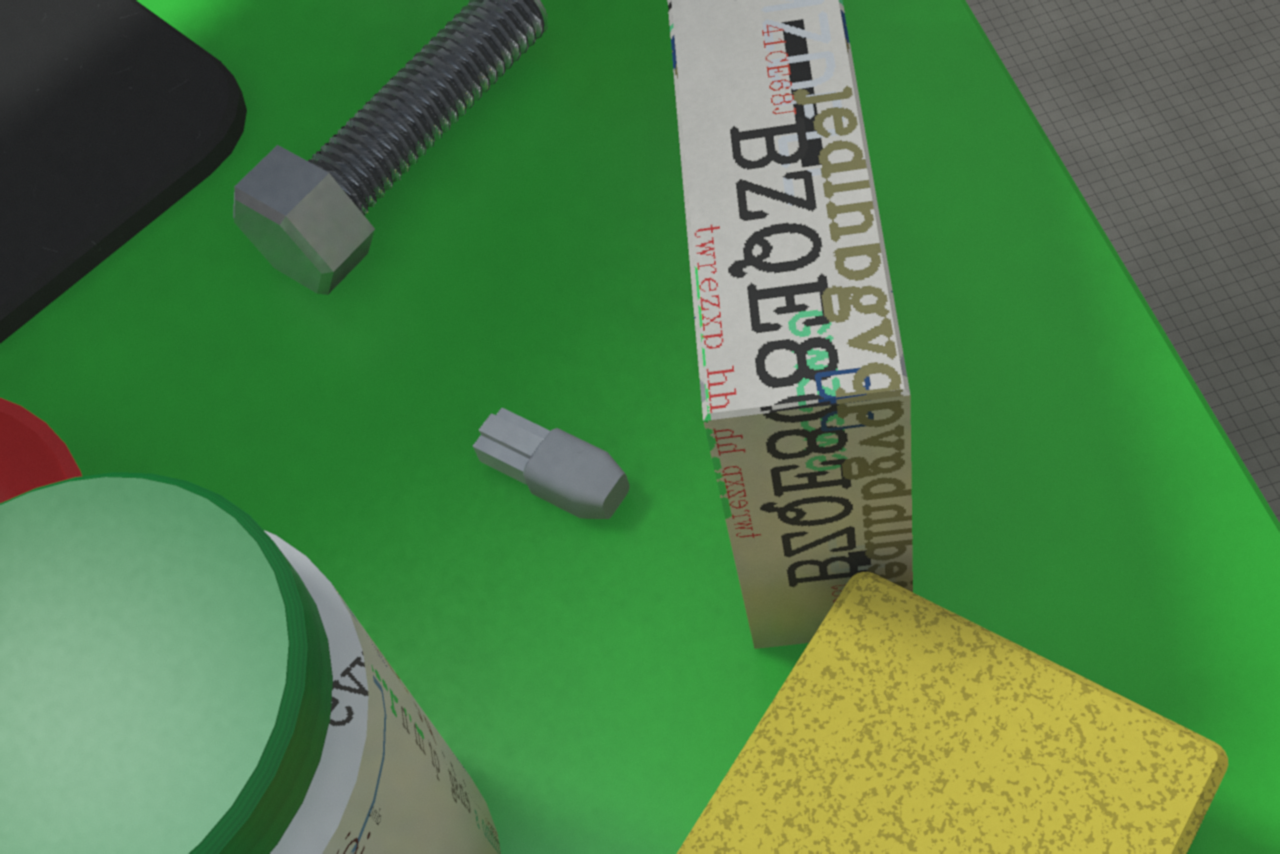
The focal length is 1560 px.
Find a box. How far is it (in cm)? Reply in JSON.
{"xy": [791, 307], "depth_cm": 25.7}
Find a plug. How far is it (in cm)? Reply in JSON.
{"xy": [553, 465], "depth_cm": 34.2}
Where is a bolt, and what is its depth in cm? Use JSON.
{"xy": [377, 146], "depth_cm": 38.7}
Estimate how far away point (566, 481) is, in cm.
33.9
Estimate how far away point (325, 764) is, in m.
0.22
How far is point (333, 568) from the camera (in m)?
0.35
